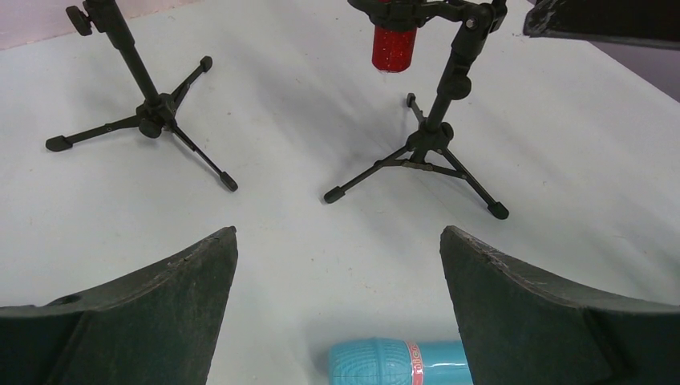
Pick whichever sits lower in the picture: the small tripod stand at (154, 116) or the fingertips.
The fingertips are lower in the picture.
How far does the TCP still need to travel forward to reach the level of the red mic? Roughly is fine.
Roughly 22 centimeters ahead of the tips.
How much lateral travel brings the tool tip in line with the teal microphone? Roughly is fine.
From here, 3 centimeters right.
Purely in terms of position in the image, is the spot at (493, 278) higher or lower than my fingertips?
In the image, the spot at (493, 278) appears lower than the fingertips.
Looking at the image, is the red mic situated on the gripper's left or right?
Right.
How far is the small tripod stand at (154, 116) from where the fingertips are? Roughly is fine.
32 centimeters in a straight line.
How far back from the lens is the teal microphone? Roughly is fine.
Its depth is about 26 centimeters.
